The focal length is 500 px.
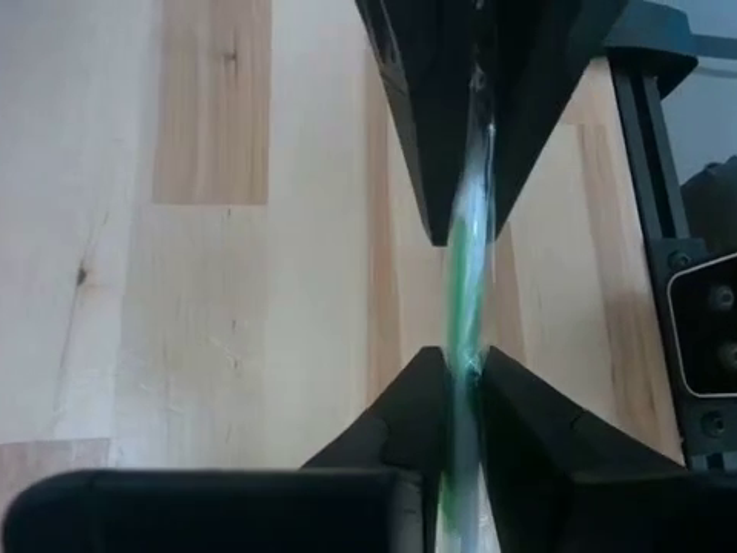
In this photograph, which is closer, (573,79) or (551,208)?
(573,79)

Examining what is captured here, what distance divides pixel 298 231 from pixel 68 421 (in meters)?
0.09

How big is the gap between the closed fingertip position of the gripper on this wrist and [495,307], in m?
0.07

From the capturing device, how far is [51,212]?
0.17m

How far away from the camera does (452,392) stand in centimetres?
9.2

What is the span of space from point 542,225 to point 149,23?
163 mm

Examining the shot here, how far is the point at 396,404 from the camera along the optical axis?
75 mm

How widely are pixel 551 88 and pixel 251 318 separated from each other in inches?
4.51

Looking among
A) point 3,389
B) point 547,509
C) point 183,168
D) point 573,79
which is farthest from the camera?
point 183,168

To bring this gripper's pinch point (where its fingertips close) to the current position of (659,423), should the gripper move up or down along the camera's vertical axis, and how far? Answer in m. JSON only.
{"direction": "down", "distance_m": 0.031}

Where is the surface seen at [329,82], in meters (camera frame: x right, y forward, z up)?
(-0.014, 0.190, 0.073)

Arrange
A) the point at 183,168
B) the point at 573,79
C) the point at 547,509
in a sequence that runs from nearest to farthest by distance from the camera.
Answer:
the point at 547,509 → the point at 573,79 → the point at 183,168

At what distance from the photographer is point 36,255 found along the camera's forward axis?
165 millimetres

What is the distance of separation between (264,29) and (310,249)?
0.296 feet

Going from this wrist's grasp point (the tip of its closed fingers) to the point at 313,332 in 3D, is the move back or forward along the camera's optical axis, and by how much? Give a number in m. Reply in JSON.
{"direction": "forward", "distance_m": 0.056}

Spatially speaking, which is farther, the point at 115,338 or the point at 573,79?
the point at 115,338

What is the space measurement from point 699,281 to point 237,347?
152mm

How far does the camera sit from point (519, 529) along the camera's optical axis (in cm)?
7.1

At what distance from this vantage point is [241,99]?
0.609 ft

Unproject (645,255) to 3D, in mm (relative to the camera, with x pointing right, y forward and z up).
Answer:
(105, 179, 8)

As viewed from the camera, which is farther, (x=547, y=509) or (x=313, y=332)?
(x=313, y=332)

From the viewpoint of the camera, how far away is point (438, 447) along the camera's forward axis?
2.58 inches

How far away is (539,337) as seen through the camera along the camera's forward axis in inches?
6.62

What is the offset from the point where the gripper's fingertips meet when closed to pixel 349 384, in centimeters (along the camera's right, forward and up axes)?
(-2.7, 5.2, -1.4)

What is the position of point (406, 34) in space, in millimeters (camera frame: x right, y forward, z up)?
(6, 80, 39)

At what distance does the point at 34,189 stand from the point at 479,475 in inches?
6.47

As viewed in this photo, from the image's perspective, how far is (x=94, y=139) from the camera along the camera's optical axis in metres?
0.18
